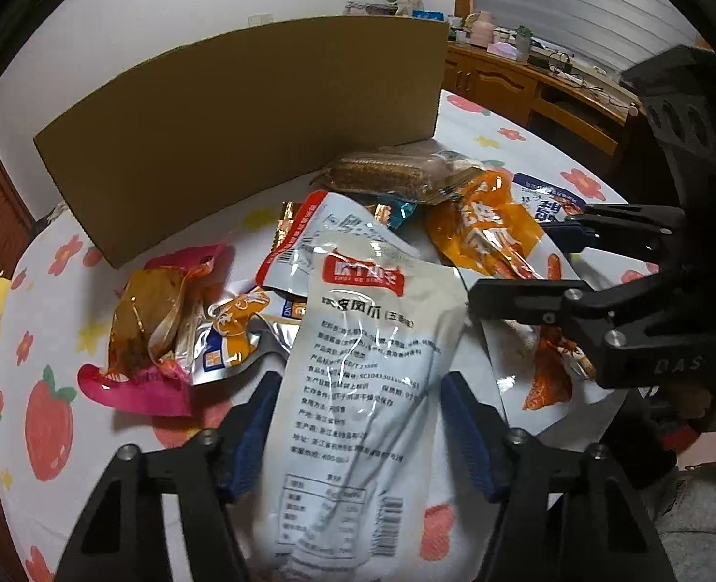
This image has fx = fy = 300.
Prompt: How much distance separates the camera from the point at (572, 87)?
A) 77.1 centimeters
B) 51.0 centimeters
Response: A)

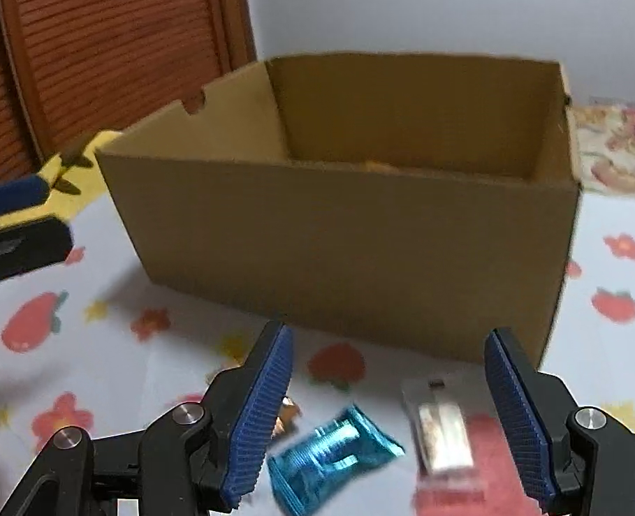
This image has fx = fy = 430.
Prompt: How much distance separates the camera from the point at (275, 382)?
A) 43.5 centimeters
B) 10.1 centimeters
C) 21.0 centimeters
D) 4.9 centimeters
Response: B)

